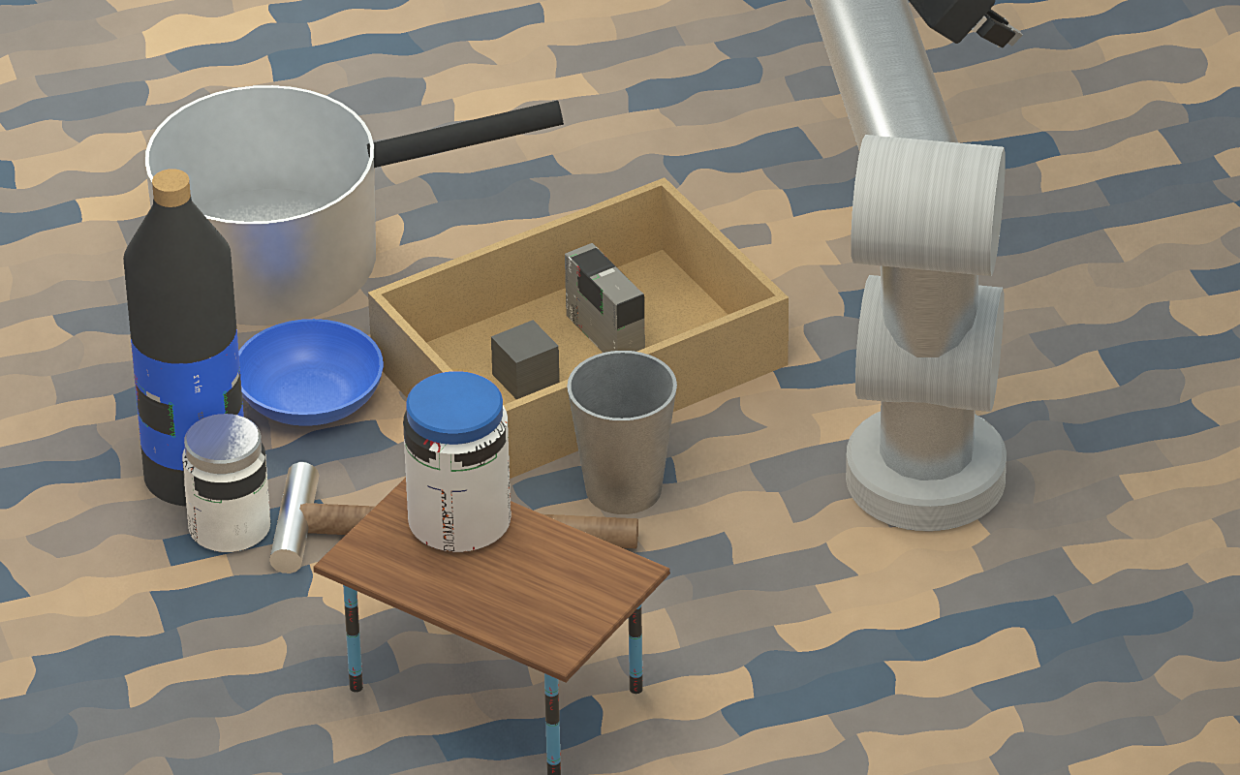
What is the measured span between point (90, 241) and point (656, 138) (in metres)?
0.53

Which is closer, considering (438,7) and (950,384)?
(950,384)

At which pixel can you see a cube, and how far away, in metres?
(525,359), 4.441 metres

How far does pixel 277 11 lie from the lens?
4.91 m

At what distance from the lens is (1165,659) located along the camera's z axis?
420.8 cm

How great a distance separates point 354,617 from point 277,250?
476 mm

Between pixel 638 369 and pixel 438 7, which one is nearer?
pixel 638 369

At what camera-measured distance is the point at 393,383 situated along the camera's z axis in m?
4.49

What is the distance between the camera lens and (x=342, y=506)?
4.33 m

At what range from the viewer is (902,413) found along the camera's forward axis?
4.29 m

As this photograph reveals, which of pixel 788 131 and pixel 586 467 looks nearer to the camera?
pixel 586 467

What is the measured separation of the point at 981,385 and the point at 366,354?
569 millimetres

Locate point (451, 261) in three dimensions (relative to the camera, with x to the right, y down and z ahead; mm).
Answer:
(-145, -109, 4497)

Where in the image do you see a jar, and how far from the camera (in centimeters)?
(456, 462), 405.3 centimeters

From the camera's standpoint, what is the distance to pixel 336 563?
411.3 centimetres

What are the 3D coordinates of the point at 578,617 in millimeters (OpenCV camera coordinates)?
(-32, 179, 4060)

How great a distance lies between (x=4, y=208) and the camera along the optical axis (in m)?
4.68

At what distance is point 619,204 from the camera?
14.962 ft

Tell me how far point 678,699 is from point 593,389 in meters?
0.31
